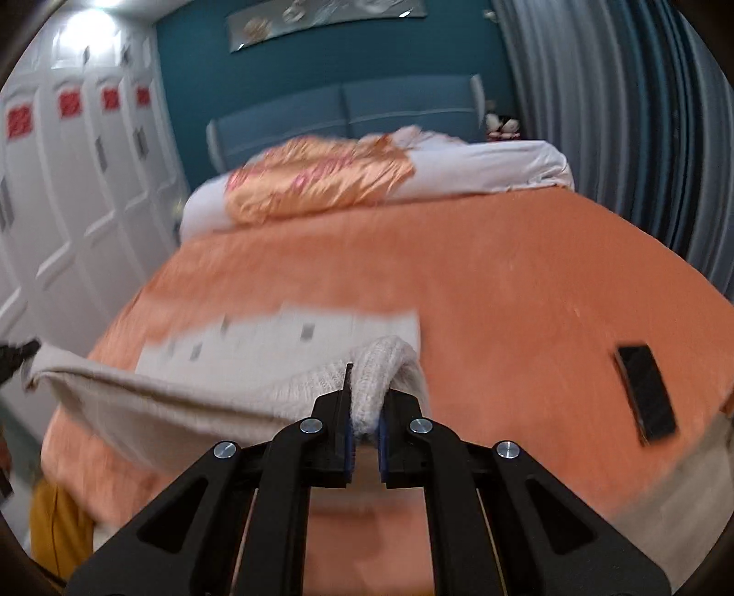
How far from the camera would you say the point at (403, 225) is?
a. 78.6cm
b. 51.8cm
c. 119.4cm
d. 181.3cm
a. 78.6cm
I want to know how far the point at (420, 299) is from the camera.
a. 4.8cm
b. 22.8cm
c. 10.4cm
d. 50.1cm
d. 50.1cm
I'd like the distance from the camera to the point at (172, 223).
a. 93.3cm
b. 164.5cm
b. 164.5cm
Report the depth value at the point at (554, 120).
a. 207.5cm
b. 695.8cm
c. 113.3cm
d. 380.0cm
c. 113.3cm
